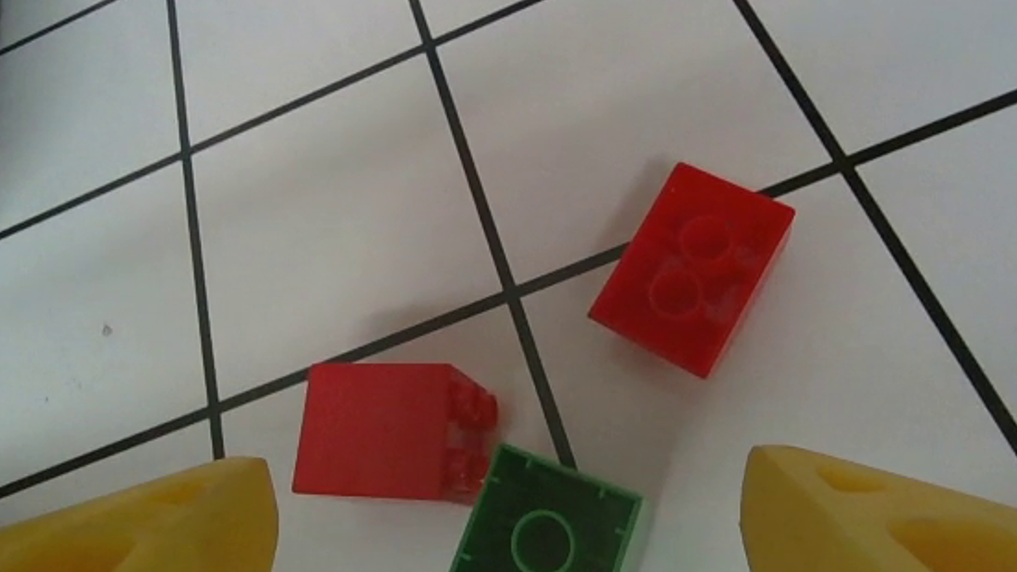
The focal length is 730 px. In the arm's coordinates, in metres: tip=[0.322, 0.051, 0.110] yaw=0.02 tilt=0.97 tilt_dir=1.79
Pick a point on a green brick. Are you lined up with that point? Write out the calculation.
Green brick: at (549, 556)
Where the gripper would land if lowered vertically: (588, 529)
Offset right in the image ≈ -0.008 m
Offset up in the image ≈ -0.005 m
Image right, in the arm's axes = (cos(yaw), sin(yaw)) = (cos(0.02), sin(0.02)) = (1.000, 0.020)
Image up, in the arm's axes = (-sin(yaw), cos(yaw)) = (-0.020, 1.000)
Move = offset right × image right + offset up × image up = -0.008 × (1.000, 0.020) + (-0.005) × (-0.020, 1.000) = (-0.008, -0.005) m
Goal = tip + move = (0.322, 0.051) + (-0.008, -0.005) = (0.314, 0.046) m
Length of the move = √((-0.008)² + (-0.005)²) = 0.009 m
Lined up (within 0.02 m)? 0.009 < 0.02, so yes
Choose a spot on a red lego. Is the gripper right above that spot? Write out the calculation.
Red lego: at (388, 429)
Where the gripper would land if lowered vertically: (588, 529)
Offset right in the image ≈ -0.048 m
Offset up in the image ≈ 0.025 m
Image right, in the arm's axes = (cos(yaw), sin(yaw)) = (cos(0.02), sin(0.02)) = (1.000, 0.020)
Image up, in the arm's axes = (-sin(yaw), cos(yaw)) = (-0.020, 1.000)
Move = offset right × image right + offset up × image up = -0.048 × (1.000, 0.020) + 0.025 × (-0.020, 1.000) = (-0.049, 0.024) m
Goal = tip + move = (0.322, 0.051) + (-0.049, 0.024) = (0.273, 0.075) m
Length of the move = √((-0.049)² + 0.024²) = 0.055 m
Lined up (within 0.02 m)? 0.055 ≥ 0.02, so no
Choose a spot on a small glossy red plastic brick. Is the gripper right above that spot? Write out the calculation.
Small glossy red plastic brick: at (680, 290)
Where the gripper would land if lowered vertically: (588, 529)
Offset right in the image ≈ 0.023 m
Offset up in the image ≈ 0.055 m
Image right, in the arm's axes = (cos(yaw), sin(yaw)) = (cos(0.02), sin(0.02)) = (1.000, 0.020)
Image up, in the arm's axes = (-sin(yaw), cos(yaw)) = (-0.020, 1.000)
Move = offset right × image right + offset up × image up = 0.023 × (1.000, 0.020) + 0.055 × (-0.020, 1.000) = (0.022, 0.055) m
Goal = tip + move = (0.322, 0.051) + (0.022, 0.055) = (0.344, 0.106) m
Length of the move = √(0.022² + 0.055²) = 0.059 m
Lined up (within 0.02 m)? 0.059 ≥ 0.02, so no
